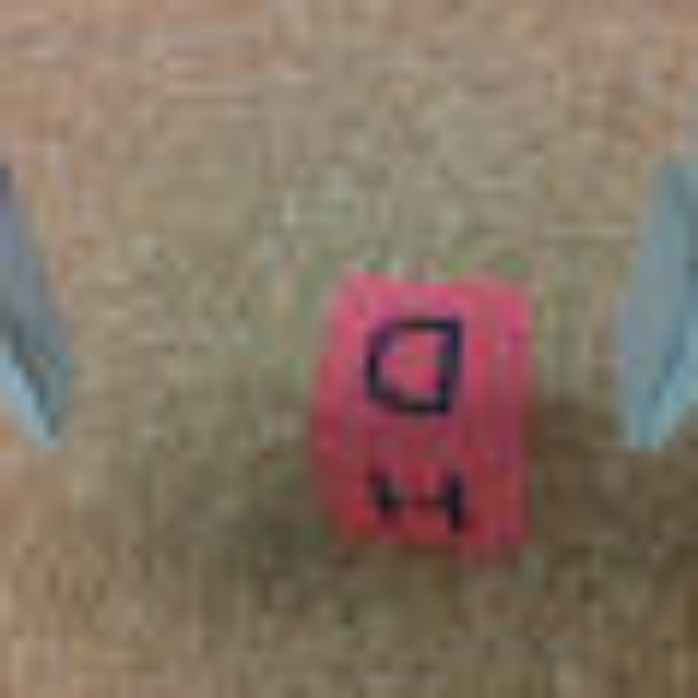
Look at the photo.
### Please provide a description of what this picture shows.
A pinkish-red block marked with dark letters rests on a speckled brown surface, with grey gripper fingers visible at the left and right edges.

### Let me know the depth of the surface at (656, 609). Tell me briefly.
217 millimeters.

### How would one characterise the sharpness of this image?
Blurry and low in resolution

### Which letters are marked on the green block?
The block is pinkish red rather than green, and its visible faces show the letters D and H.

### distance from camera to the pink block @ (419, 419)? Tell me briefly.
Maybe 207 millimeters.

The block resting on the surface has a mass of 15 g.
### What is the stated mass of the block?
15 g

